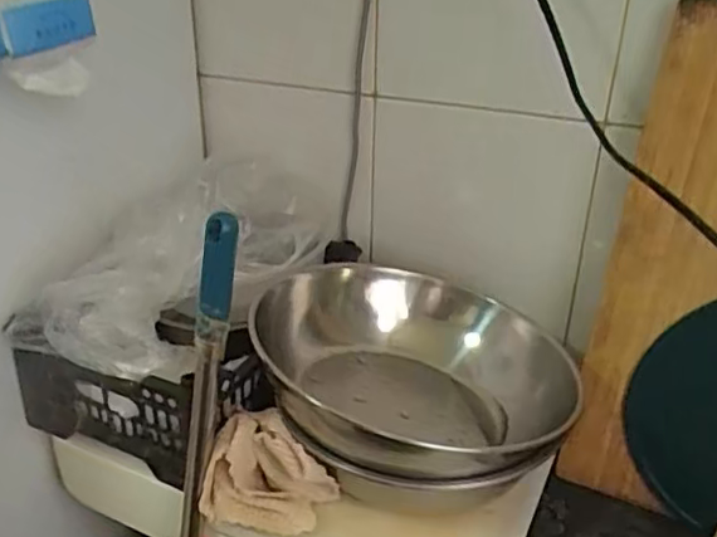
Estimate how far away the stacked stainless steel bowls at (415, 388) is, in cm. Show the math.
Opposite edges: (269, 381), (582, 381)
Actual size ≈ 30.9 cm
Apparent size = 582 − 269 = 313 px
Focal length ≈ 730 px
Distance from the camera = focal length × actual size / apparent size = 730 × 30.9 / 313 = 72.1 cm
